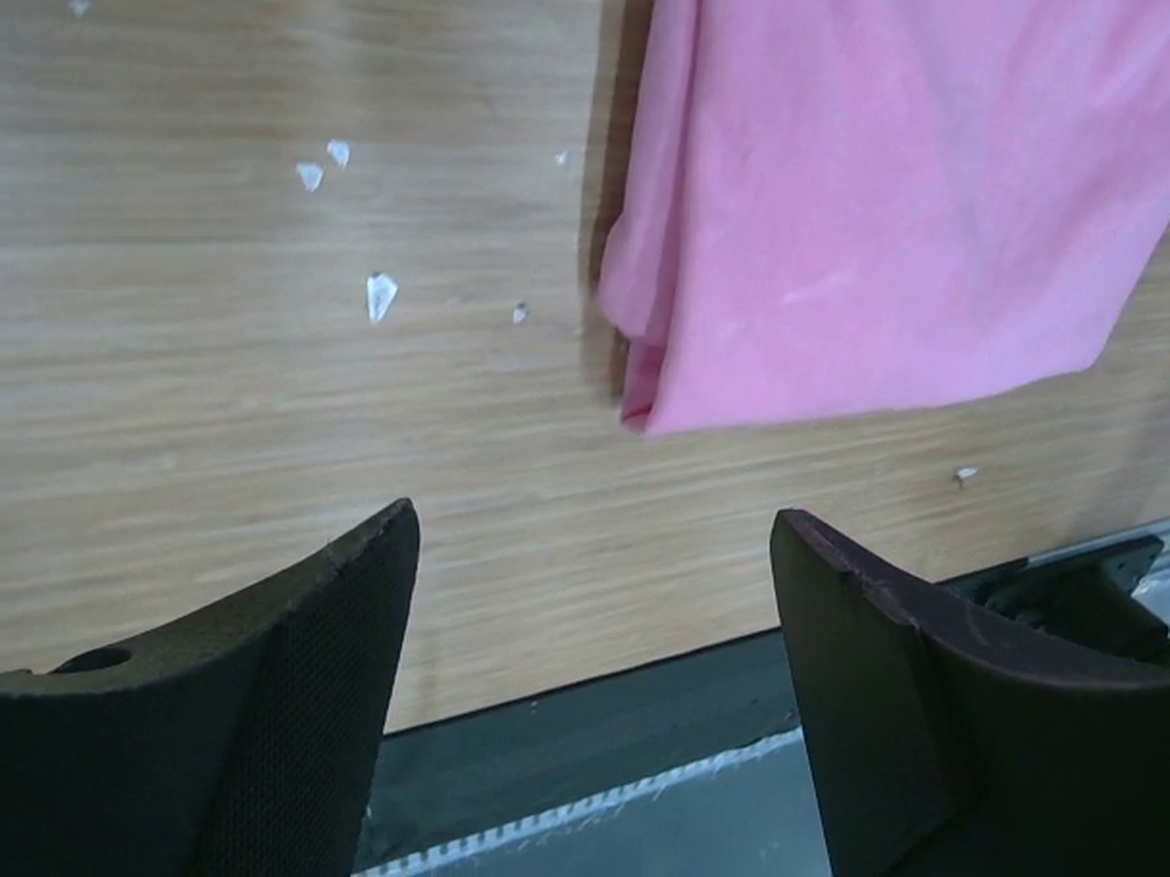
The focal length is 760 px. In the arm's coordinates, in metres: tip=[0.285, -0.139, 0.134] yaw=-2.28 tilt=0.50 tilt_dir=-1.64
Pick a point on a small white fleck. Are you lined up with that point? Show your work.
Small white fleck: pixel (310, 174)
Spot straight below the gripper: (449, 284)
Error right in the image ≈ -0.035 m
Error up in the image ≈ 0.039 m
Image right, in the arm's axes = (cos(yaw), sin(yaw)) = (cos(-2.28), sin(-2.28)) = (-0.651, -0.759)
Image up, in the arm's axes = (-sin(yaw), cos(yaw)) = (0.759, -0.651)
Move = error right · image right + error up · image up = -0.035 · (-0.651, -0.759) + 0.039 · (0.759, -0.651) = (0.052, 0.001) m
New position = tip + move = (0.285, -0.139) + (0.052, 0.001) = (0.337, -0.138) m
Length of the move = √(0.052² + 0.001²) = 0.052 m
Lined up (within 0.02 m)? 0.052 ≥ 0.02, so no
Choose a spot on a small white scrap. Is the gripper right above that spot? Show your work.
Small white scrap: pixel (381, 289)
Spot straight below the gripper: (449, 284)
Error right in the image ≈ -0.021 m
Error up in the image ≈ 0.002 m
Image right, in the arm's axes = (cos(yaw), sin(yaw)) = (cos(-2.28), sin(-2.28)) = (-0.651, -0.759)
Image up, in the arm's axes = (-sin(yaw), cos(yaw)) = (0.759, -0.651)
Move = error right · image right + error up · image up = -0.021 · (-0.651, -0.759) + 0.002 · (0.759, -0.651) = (0.015, 0.015) m
New position = tip + move = (0.285, -0.139) + (0.015, 0.015) = (0.300, -0.124) m
Length of the move = √(0.015² + 0.015²) = 0.021 m
Lined up (within 0.02 m)? 0.021 ≥ 0.02, so no
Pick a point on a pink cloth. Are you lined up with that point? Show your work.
Pink cloth: pixel (913, 170)
Spot straight below the gripper: (449, 284)
Error right in the image ≈ 0.152 m
Error up in the image ≈ 0.028 m
Image right, in the arm's axes = (cos(yaw), sin(yaw)) = (cos(-2.28), sin(-2.28)) = (-0.651, -0.759)
Image up, in the arm's axes = (-sin(yaw), cos(yaw)) = (0.759, -0.651)
Move = error right · image right + error up · image up = 0.152 · (-0.651, -0.759) + 0.028 · (0.759, -0.651) = (-0.078, -0.134) m
New position = tip + move = (0.285, -0.139) + (-0.078, -0.134) = (0.207, -0.273) m
Length of the move = √((-0.078)² + (-0.134)²) = 0.155 m
Lined up (within 0.02 m)? 0.155 ≥ 0.02, so no
